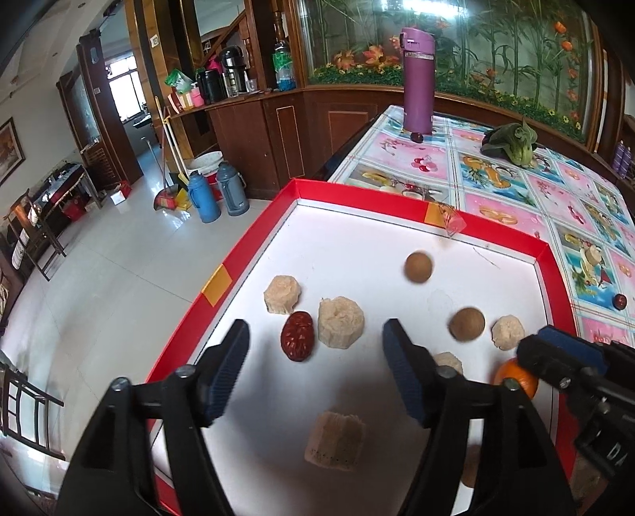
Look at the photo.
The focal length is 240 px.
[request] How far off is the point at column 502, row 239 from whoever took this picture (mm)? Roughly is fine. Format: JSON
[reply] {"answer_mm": 173}
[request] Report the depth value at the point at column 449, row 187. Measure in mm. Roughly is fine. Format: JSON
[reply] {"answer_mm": 263}
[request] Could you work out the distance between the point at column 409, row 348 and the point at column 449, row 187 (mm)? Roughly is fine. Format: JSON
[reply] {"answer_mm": 253}
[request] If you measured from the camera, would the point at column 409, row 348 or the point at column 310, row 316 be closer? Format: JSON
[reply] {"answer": "point at column 409, row 348"}
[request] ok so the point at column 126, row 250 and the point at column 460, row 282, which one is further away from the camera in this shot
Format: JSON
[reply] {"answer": "point at column 126, row 250"}
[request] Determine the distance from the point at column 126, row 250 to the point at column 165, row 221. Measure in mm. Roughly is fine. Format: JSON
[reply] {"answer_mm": 403}
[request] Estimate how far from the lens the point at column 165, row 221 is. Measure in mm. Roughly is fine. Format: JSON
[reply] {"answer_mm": 1654}
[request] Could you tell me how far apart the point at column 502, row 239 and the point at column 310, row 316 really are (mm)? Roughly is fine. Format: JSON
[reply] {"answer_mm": 183}
